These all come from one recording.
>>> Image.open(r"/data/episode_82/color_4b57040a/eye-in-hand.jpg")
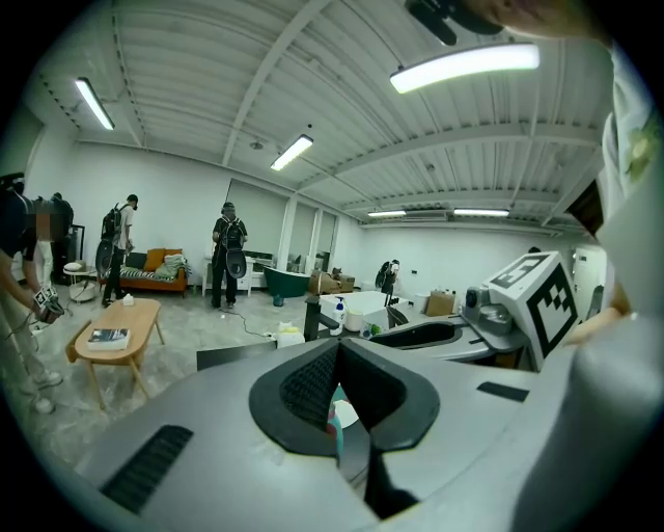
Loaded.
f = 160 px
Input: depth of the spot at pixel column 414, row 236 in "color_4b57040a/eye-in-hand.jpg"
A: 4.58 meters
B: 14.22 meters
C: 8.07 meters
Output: A
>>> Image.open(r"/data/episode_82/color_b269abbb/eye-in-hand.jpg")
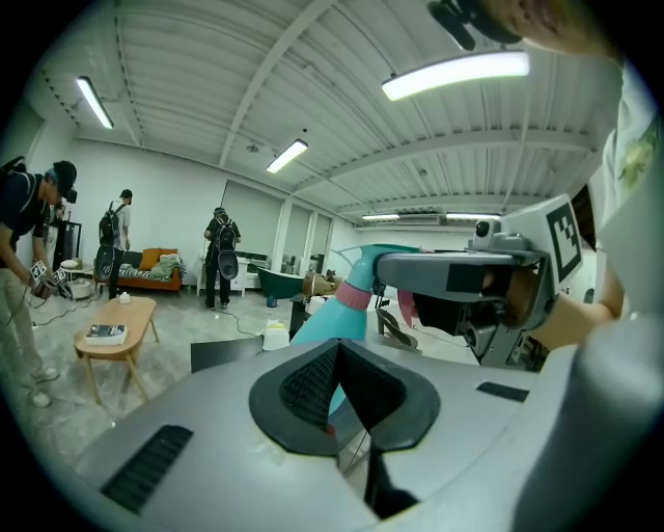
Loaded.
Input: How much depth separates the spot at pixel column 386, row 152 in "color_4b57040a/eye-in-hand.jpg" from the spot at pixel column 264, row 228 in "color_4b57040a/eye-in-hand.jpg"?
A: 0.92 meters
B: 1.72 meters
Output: B
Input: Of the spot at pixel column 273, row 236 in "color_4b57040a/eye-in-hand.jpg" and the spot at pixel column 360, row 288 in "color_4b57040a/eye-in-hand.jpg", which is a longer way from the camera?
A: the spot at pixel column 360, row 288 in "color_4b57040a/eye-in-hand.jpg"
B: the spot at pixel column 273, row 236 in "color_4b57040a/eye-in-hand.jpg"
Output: A
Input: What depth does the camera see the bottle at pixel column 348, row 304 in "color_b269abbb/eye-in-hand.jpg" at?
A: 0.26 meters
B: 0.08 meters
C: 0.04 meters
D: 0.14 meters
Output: D
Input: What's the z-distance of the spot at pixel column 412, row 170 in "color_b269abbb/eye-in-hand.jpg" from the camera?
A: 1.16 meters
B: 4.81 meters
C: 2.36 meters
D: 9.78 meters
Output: C
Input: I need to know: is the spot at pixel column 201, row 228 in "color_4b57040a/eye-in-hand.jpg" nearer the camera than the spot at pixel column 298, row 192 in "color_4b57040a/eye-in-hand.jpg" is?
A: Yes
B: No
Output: A
